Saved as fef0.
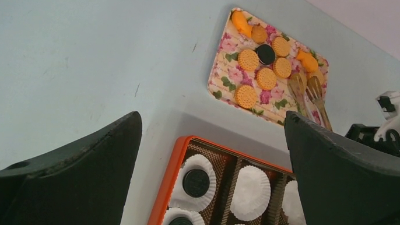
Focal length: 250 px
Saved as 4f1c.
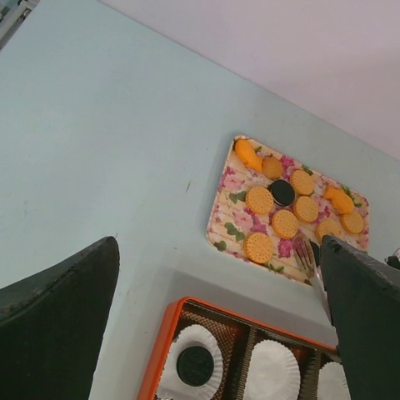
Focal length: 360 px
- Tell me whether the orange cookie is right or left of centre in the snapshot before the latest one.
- right
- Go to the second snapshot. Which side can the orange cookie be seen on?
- right
